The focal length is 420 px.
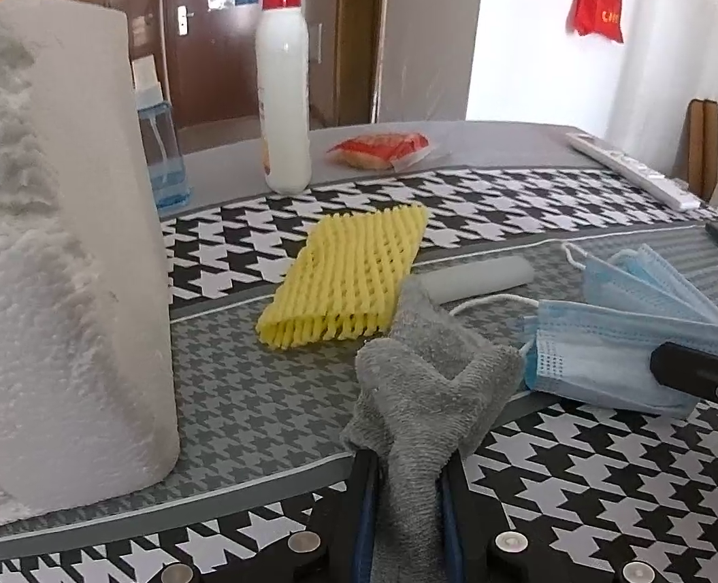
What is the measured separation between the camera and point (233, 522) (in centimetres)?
12.5

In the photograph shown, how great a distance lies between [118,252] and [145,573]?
0.11 metres

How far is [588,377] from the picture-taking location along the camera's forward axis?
0.498ft

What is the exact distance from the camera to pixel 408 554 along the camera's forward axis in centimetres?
9.0

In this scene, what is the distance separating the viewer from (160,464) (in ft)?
0.42

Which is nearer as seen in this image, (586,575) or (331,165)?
(586,575)

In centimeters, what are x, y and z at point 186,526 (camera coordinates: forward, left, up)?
(12.2, 6.4, -8.0)

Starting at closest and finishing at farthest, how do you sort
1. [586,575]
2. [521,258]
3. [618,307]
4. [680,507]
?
[586,575] < [680,507] < [618,307] < [521,258]

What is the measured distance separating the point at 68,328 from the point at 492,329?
0.583 feet

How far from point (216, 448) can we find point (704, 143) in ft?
8.20

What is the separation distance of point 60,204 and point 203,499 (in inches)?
4.31

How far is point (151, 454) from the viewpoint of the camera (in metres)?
0.12

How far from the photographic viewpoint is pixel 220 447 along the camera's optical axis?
5.86 inches

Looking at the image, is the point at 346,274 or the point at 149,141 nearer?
the point at 346,274

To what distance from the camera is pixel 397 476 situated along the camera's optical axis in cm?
9.5

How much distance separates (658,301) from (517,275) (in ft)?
0.27

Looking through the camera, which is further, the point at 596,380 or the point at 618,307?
the point at 618,307

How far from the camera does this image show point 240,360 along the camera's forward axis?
185 mm

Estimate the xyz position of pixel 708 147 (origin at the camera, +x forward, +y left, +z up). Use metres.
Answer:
(1.556, -1.790, 0.868)

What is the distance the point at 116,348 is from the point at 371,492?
0.08 m

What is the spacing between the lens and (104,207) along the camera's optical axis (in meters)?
0.12

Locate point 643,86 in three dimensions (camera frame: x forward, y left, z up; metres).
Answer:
(1.352, -1.175, 0.957)

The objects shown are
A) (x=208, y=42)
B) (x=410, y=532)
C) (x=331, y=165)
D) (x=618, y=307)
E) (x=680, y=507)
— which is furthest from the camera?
(x=208, y=42)
